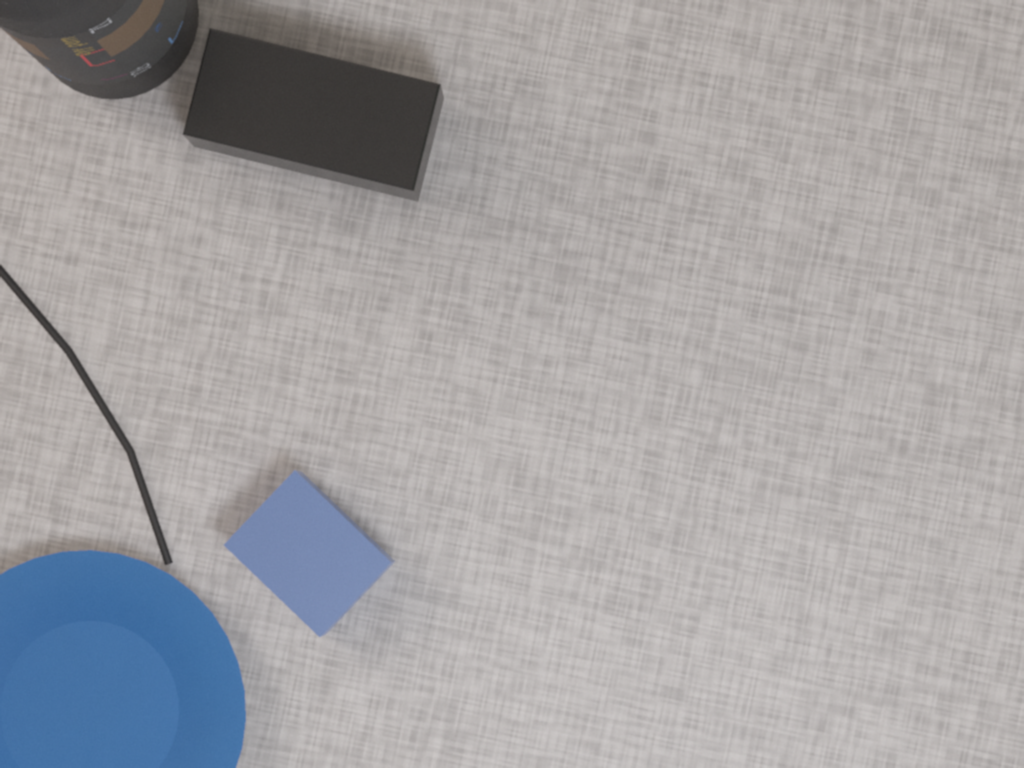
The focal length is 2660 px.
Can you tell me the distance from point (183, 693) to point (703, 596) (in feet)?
0.757

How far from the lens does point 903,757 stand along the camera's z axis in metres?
1.158

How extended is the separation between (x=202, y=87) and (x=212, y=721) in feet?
0.897

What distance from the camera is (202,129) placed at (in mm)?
1136

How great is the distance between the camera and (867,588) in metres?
1.162

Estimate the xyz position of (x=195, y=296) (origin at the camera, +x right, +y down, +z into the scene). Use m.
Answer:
(-0.140, -0.039, 1.172)

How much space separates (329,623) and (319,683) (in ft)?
0.137

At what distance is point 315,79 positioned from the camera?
1.136 metres

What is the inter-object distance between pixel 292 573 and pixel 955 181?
33.7 centimetres

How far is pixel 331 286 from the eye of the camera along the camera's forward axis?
117.2 cm

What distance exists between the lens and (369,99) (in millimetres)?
1135

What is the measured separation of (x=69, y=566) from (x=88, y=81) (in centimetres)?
20.9

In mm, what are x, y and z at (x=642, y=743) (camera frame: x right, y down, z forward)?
(57, 157, 1159)

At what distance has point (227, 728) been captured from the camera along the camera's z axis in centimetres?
114.6

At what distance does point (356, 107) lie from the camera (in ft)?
3.725

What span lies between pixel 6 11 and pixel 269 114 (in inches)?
6.75

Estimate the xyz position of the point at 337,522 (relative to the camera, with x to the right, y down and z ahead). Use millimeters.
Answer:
(-75, 59, 1135)

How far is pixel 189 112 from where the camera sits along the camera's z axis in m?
1.137
